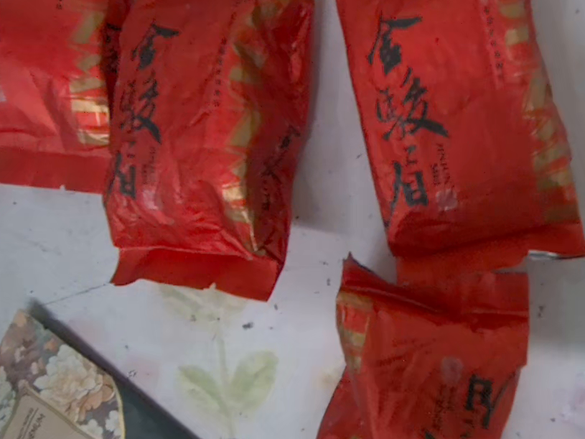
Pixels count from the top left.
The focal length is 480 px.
the red sachet at 419,402 camera range: 0.127 m.
the spot at pixel 6,328 camera range: 0.225 m.
the spot at pixel 517,48 camera range: 0.108 m.
the spot at pixel 126,34 camera range: 0.160 m.
the spot at pixel 337,241 camera range: 0.164 m.
